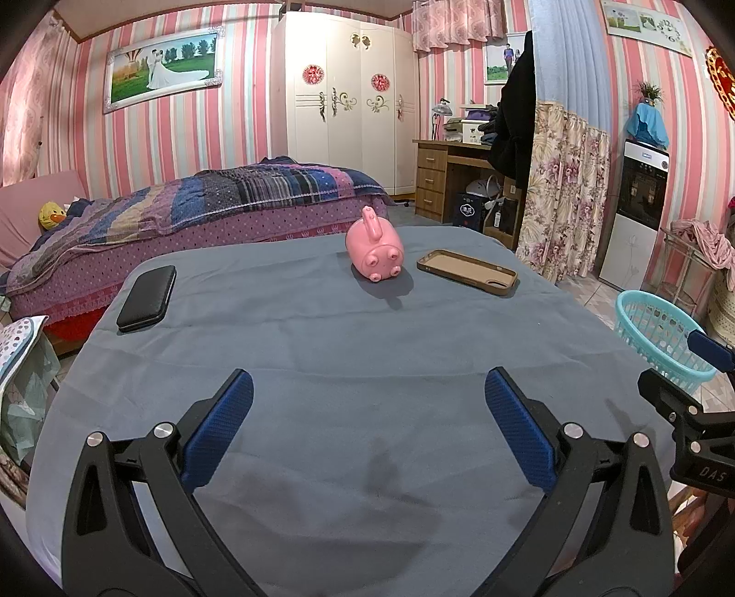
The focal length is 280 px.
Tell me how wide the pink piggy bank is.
about 3.5 inches

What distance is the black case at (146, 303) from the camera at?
about 12.1 inches

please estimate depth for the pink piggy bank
about 14.3 inches

